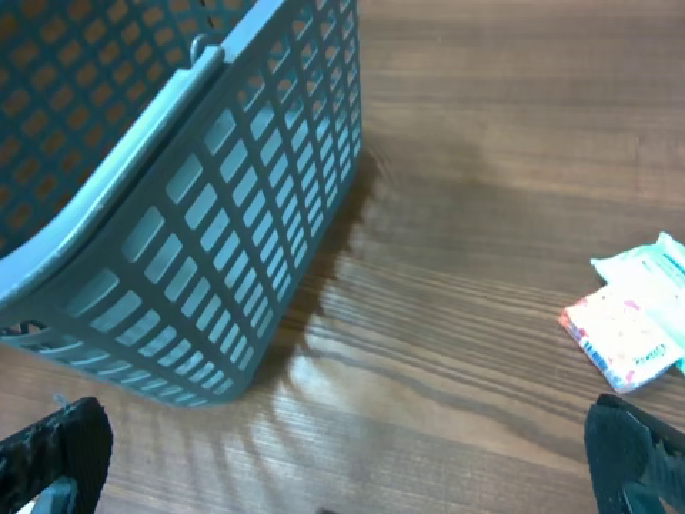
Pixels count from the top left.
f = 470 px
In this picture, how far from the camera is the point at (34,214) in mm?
Estimated at 439 millimeters.
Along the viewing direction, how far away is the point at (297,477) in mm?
It's roughly 375 millimeters from the lens.
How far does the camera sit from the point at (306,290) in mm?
Roughly 474 millimeters.
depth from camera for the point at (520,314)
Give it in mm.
About 415 millimeters from the camera.
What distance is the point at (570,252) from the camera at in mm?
About 441 millimeters from the camera.
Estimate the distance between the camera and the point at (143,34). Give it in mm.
That's 505 millimeters.
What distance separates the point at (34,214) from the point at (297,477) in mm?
That's roughly 342 millimeters.
